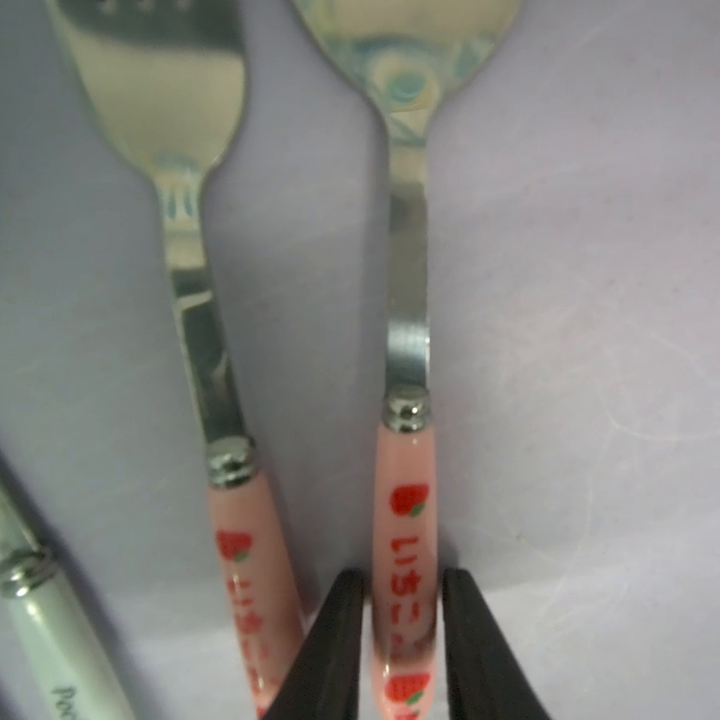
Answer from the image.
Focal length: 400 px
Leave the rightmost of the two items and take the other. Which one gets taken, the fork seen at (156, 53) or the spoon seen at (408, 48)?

The fork.

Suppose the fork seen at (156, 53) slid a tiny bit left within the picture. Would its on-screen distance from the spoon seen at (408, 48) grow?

Yes.

